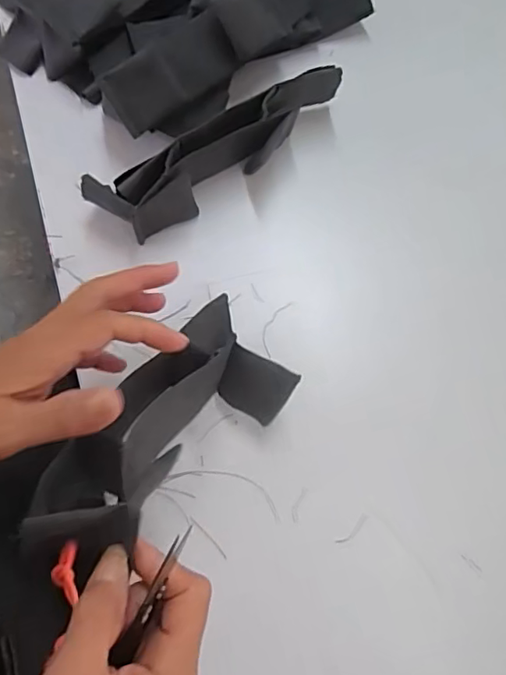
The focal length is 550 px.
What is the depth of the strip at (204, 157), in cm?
39.3
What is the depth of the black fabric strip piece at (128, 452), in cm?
28.8
